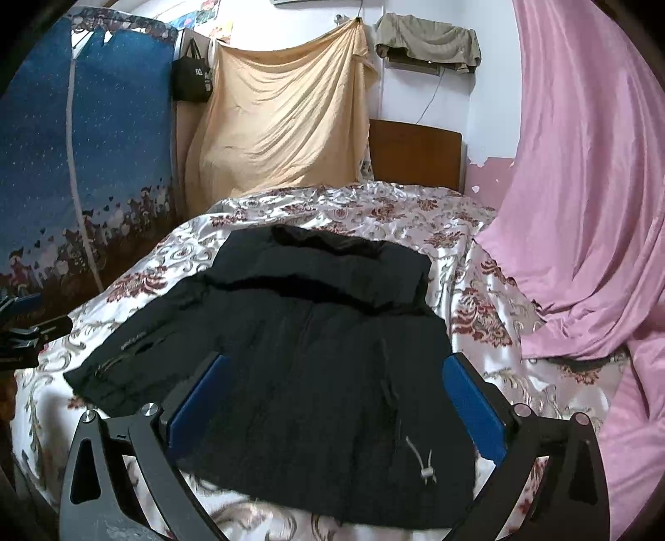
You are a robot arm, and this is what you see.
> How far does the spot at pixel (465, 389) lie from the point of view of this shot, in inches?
I'd say 3.3in.
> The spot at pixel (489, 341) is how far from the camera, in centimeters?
It's 37.3cm away.
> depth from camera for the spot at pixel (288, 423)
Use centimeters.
Around 23.0cm.
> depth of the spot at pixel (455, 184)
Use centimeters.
Maybe 171.3cm.
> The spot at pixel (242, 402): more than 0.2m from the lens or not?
yes
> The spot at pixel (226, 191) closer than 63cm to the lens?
no
